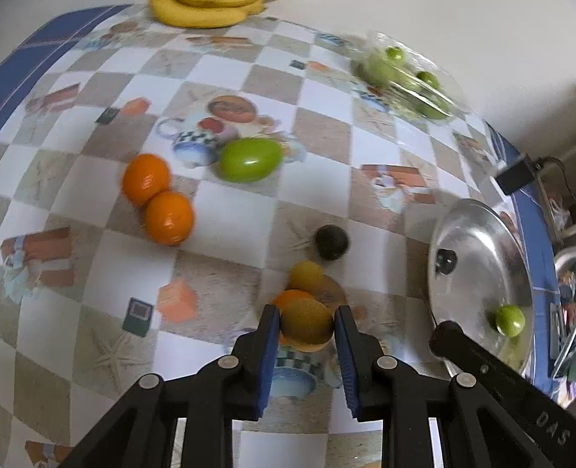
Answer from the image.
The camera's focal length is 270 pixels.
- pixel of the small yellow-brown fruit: x=306, y=325
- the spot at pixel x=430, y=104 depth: 12 inches
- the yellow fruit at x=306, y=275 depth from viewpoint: 7 inches
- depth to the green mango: 8 inches
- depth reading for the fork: fork not visible
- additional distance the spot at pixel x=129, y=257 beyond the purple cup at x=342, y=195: no purple cup in view
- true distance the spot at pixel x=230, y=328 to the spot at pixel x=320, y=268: 3 inches
